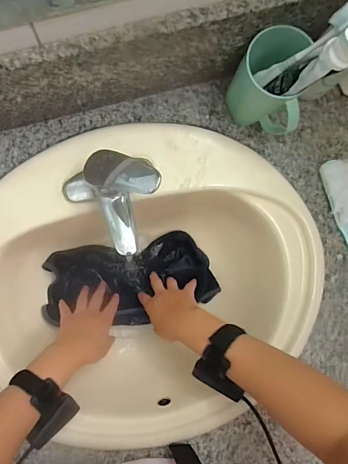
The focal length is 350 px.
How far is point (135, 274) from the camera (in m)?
0.59
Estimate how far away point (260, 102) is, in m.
0.42
